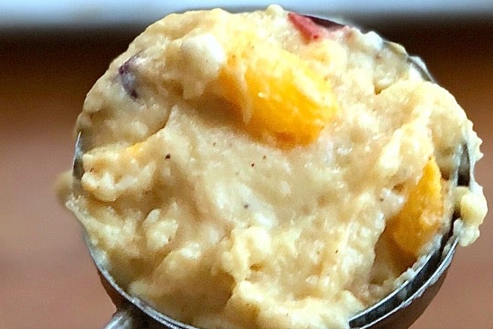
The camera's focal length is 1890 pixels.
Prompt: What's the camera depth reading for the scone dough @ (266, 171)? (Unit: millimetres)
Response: 250

